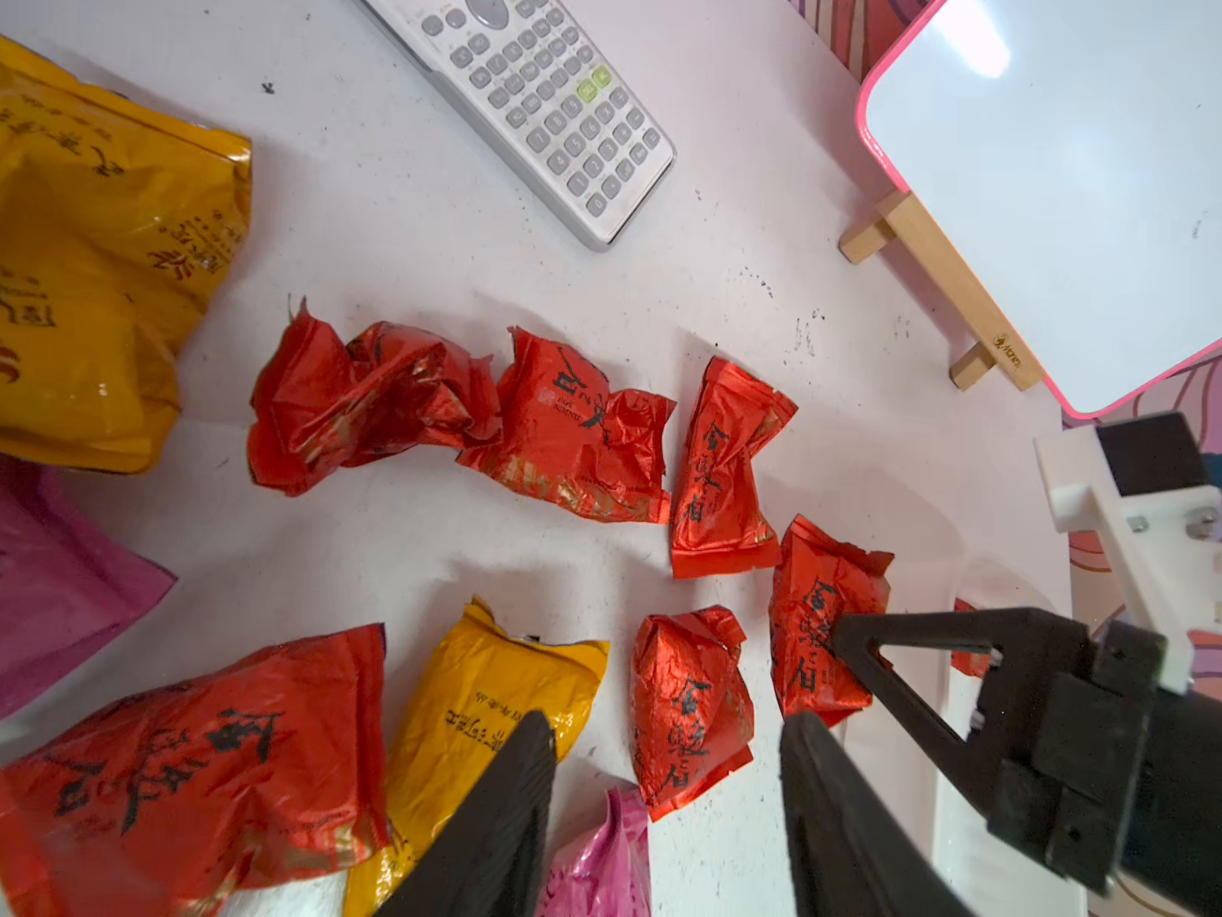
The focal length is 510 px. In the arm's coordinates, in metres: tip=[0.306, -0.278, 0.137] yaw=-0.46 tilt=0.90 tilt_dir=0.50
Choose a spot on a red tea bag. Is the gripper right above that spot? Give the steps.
Red tea bag: pixel (693, 707)
Going straight down, the gripper lands at: (499, 671)
Gap right in the picture ≈ 0.076 m
Gap up in the picture ≈ -0.017 m
Picture right, in the arm's axes = (cos(yaw), sin(yaw)) = (cos(-0.46), sin(-0.46)) = (0.896, -0.444)
Picture up, in the arm's axes = (-sin(yaw), cos(yaw)) = (0.444, 0.896)
Move = gap right × picture right + gap up × picture up = 0.076 × (0.896, -0.444) + (-0.017) × (0.444, 0.896) = (0.061, -0.049) m
Target = tip + move = (0.306, -0.278) + (0.061, -0.049) = (0.367, -0.327) m
Length of the move = √(0.061² + (-0.049)²) = 0.078 m
Lined up (within 0.02 m)? 0.078 ≥ 0.02, so no
